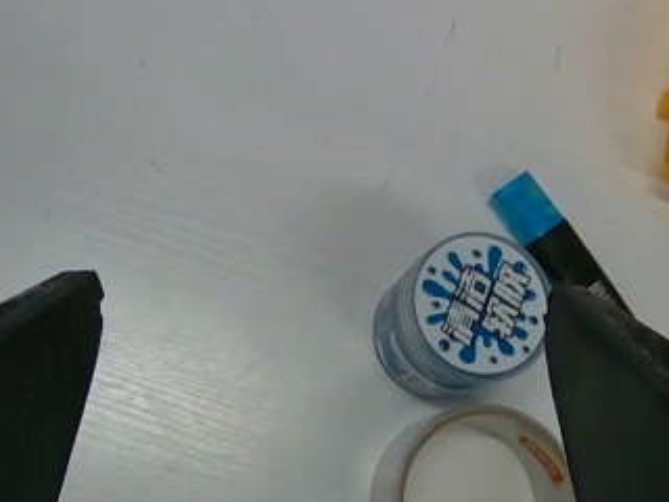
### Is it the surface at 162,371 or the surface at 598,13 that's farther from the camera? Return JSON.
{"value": "surface at 598,13"}

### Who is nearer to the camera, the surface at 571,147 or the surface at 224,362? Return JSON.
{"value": "surface at 224,362"}

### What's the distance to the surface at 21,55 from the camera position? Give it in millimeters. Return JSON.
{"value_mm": 411}

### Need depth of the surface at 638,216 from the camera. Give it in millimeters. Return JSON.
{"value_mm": 445}

